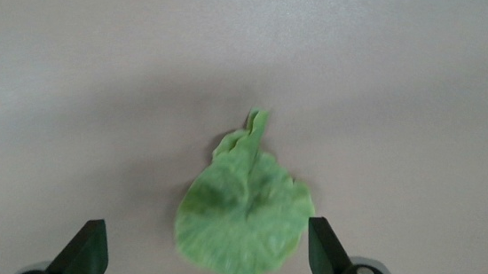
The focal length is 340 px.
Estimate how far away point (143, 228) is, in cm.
29.5
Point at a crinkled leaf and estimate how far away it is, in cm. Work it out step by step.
Position in the image: (243, 212)
Opposite edges: (204, 170), (300, 233)
Size in pixels = √((300 − 204)² + (233 − 170)²) = 115 px
Physical size ≈ 9.9 cm
Distance = focal length × physical size ÷ size in pixels = 340 × 9.9 ÷ 115 = 29.3 cm
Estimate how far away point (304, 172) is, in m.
0.286
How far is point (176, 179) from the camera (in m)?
0.288
